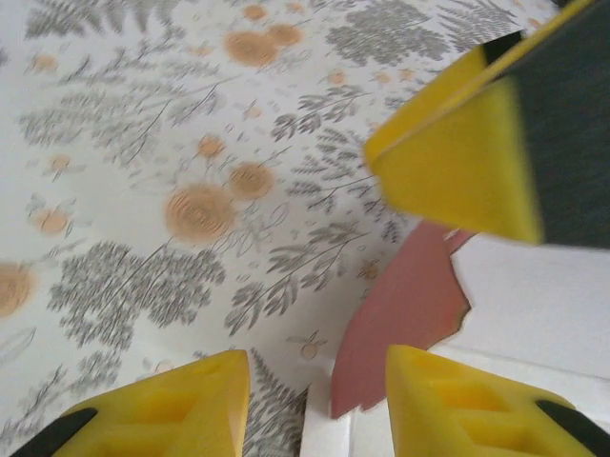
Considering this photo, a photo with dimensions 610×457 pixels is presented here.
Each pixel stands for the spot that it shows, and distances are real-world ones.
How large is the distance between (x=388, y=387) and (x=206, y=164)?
19.7 cm

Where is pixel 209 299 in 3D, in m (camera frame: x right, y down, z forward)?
(-0.054, 0.038, 0.202)

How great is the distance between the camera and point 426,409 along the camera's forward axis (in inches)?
2.44

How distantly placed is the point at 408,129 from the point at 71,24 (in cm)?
28.7

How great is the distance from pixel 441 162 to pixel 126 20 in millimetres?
322

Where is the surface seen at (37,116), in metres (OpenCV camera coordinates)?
(-0.173, -0.072, 0.235)

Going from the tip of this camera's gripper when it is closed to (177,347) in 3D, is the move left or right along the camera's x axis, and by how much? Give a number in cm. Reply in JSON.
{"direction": "left", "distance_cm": 6.7}

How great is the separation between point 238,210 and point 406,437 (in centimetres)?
18.0

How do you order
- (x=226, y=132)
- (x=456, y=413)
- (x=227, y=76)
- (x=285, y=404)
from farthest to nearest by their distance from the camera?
(x=227, y=76) → (x=226, y=132) → (x=285, y=404) → (x=456, y=413)

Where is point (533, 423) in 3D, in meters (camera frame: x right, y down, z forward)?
(0.035, 0.030, 0.058)

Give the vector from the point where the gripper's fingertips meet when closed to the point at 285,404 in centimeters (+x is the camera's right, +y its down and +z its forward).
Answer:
(-1.3, 5.3, 9.0)

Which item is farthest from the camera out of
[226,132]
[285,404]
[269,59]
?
[269,59]

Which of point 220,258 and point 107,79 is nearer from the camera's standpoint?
point 220,258

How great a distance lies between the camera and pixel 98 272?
19.5 cm

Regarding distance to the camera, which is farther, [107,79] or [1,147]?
[107,79]

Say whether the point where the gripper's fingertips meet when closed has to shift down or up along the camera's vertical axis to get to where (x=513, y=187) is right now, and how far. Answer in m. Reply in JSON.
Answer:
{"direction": "up", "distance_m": 0.043}

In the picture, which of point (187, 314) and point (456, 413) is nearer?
point (456, 413)

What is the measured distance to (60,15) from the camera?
0.29 m

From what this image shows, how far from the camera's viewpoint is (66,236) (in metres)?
0.20

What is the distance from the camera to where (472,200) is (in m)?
0.08

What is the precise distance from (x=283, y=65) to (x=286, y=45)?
0.03 meters

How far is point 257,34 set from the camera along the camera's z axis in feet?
1.09

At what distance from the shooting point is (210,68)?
0.966ft

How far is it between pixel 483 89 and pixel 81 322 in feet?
0.65

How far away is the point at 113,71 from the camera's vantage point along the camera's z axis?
26.9 centimetres

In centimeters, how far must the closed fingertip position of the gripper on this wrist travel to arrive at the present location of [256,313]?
11.4

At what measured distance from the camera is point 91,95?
0.25 m
